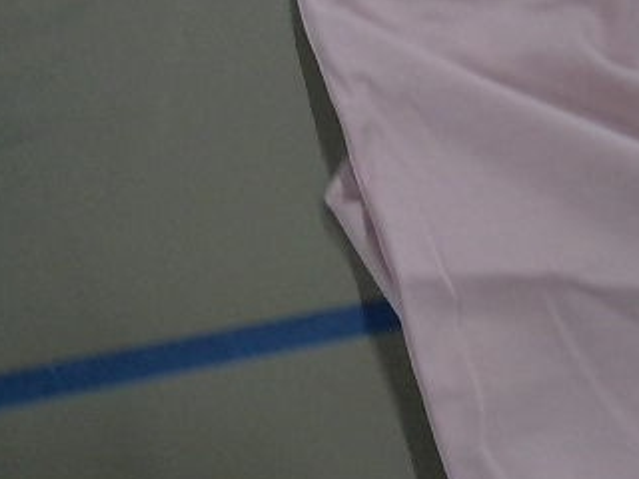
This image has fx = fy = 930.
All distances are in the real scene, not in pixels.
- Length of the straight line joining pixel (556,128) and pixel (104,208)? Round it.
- 14 cm
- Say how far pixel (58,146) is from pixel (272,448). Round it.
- 11 cm
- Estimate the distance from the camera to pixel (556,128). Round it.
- 28 cm
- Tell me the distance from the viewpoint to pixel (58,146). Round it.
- 28 cm
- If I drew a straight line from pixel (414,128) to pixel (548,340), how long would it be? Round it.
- 8 cm
